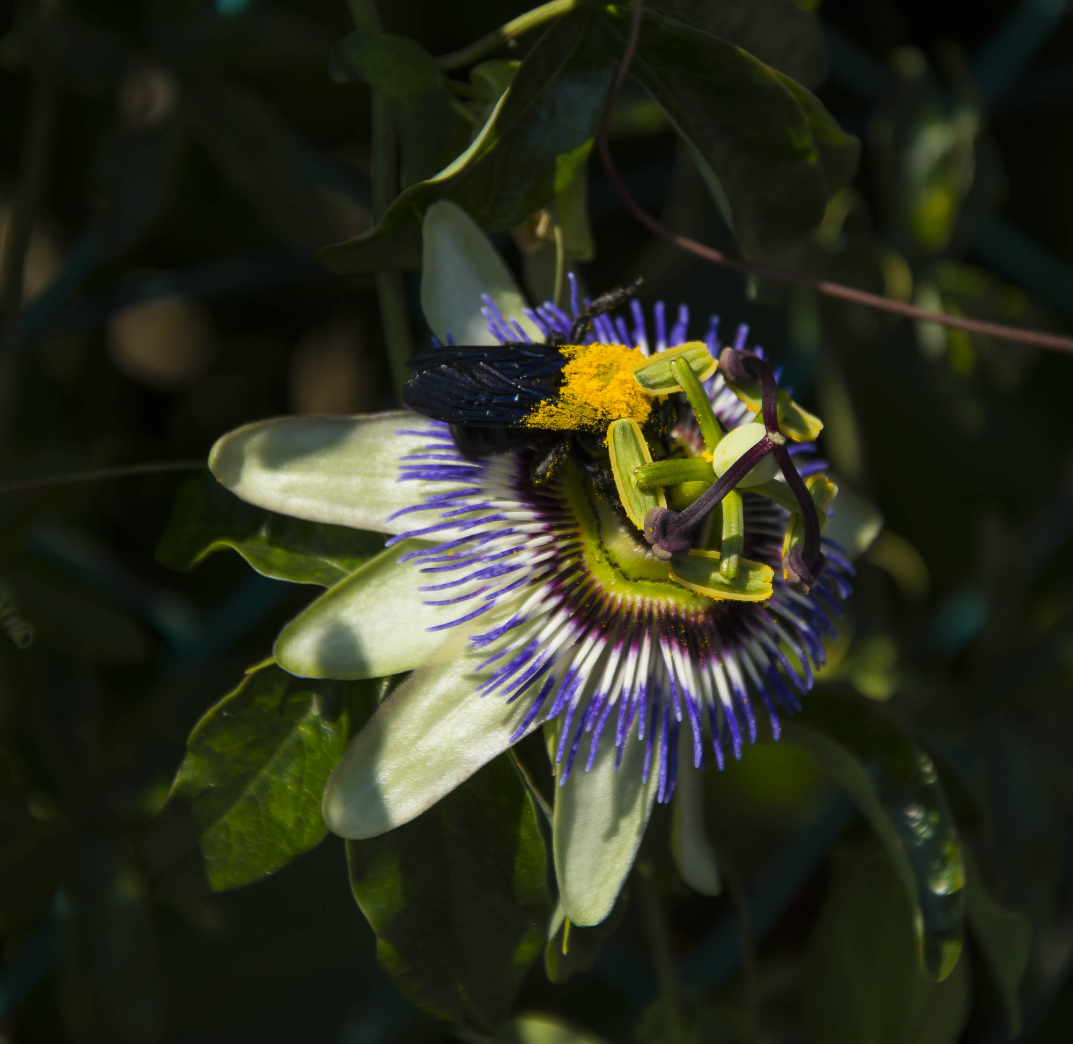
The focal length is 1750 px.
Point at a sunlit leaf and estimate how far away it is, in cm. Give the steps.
Location: (505, 150)
Opposite edges: (338, 272), (612, 49)
Apparent span = sqrt((612 - 338)^2 + (272 - 49)^2) = 353 px
Real span ≈ 3.3 cm
Depth = focal length * real span / apparent span = 1750 * 3.3 / 353 = 16.4 cm
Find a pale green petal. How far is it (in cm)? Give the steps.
Location: (326, 468)
Opposite edges: (208, 459), (459, 485)
Apparent span = sqrt((459 - 208)^2 + (485 - 459)^2) = 252 px
Real span ≈ 2.4 cm
Depth = focal length * real span / apparent span = 1750 * 2.4 / 252 = 16.7 cm
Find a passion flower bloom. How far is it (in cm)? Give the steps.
Location: (549, 610)
Opposite edges: (214, 473), (811, 675)
Apparent span = sqrt((811 - 214)^2 + (675 - 473)^2) = 630 px
Real span ≈ 6.0 cm
Depth = focal length * real span / apparent span = 1750 * 6.0 / 630 = 16.7 cm
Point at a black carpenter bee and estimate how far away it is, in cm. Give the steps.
Location: (537, 392)
Opposite edges: (402, 399), (662, 397)
Apparent span = sqrt((662 - 402)^2 + (399 - 397)^2) = 260 px
Real span ≈ 2.4 cm
Depth = focal length * real span / apparent span = 1750 * 2.4 / 260 = 16.2 cm
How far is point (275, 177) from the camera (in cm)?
21.4
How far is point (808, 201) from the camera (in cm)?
17.9
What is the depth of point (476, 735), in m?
0.16
